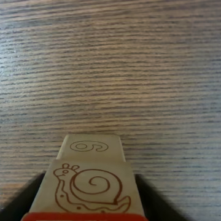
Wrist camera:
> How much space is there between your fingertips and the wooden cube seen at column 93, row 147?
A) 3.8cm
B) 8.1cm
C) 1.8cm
C)
